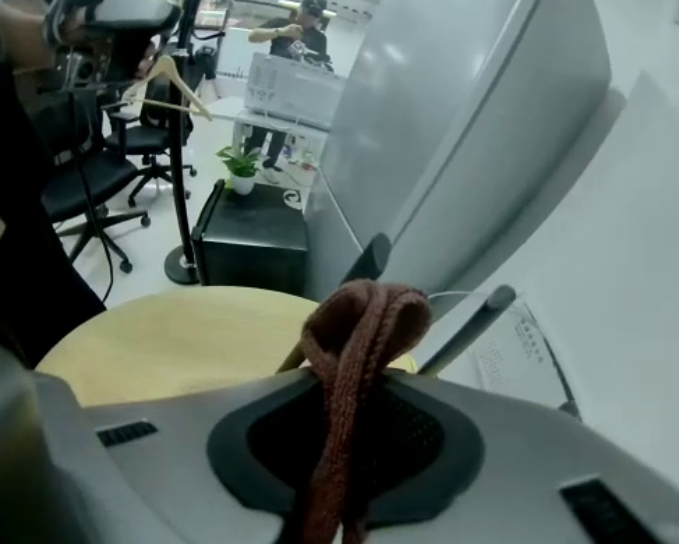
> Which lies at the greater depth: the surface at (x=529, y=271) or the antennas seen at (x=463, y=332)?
The surface at (x=529, y=271) lies farther out.
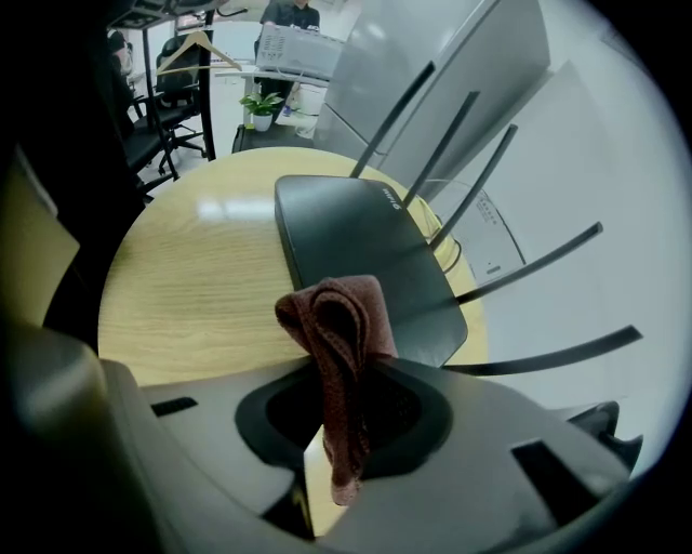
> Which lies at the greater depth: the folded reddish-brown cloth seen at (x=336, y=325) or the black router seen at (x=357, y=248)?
The black router lies farther out.
